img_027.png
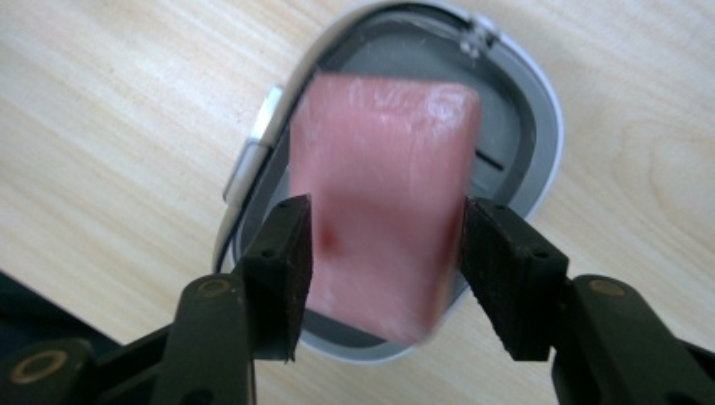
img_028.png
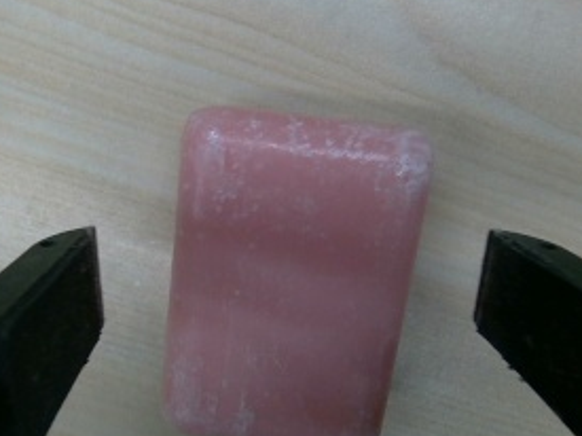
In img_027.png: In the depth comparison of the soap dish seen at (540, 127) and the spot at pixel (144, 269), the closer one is the soap dish seen at (540, 127).
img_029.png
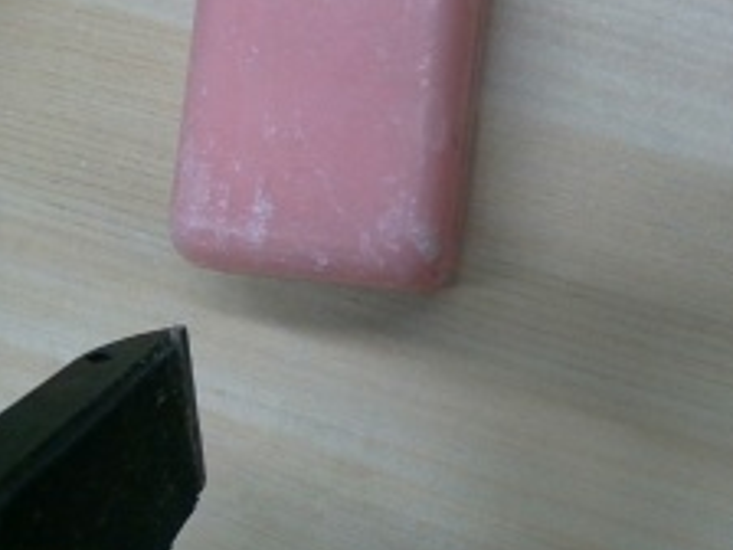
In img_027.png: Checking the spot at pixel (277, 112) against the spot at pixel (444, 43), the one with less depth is the spot at pixel (444, 43).
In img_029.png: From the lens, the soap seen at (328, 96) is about five inches away.
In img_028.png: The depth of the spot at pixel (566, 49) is five inches.
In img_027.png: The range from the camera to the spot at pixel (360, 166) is four inches.
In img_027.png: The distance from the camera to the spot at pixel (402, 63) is six inches.
